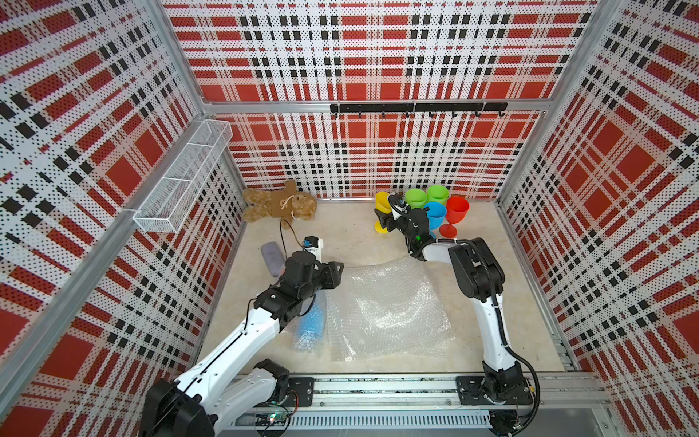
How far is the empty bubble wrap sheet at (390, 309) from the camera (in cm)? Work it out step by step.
Physical size ≈ 34.5 cm
Endpoints: (387, 258), (394, 360)
Size in pixels = sqrt((394 - 387)^2 + (360 - 258)^2) = 102 px
Focal length ≈ 270 px
Distance from the camera = focal length * physical size / size in pixels = 270 * 34.5 / 102 = 91.3 cm
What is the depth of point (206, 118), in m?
0.91
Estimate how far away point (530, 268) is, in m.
1.06
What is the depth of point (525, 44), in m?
0.79
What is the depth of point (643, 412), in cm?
65.0
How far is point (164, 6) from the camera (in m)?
0.71
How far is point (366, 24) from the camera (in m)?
0.75
